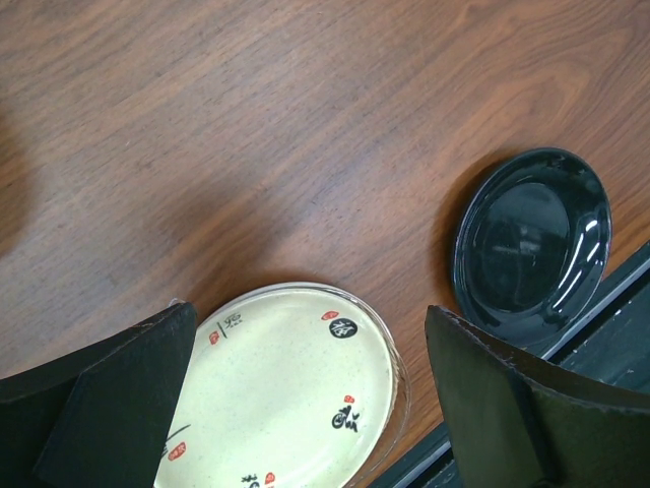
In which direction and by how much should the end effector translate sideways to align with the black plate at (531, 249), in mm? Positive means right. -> 165
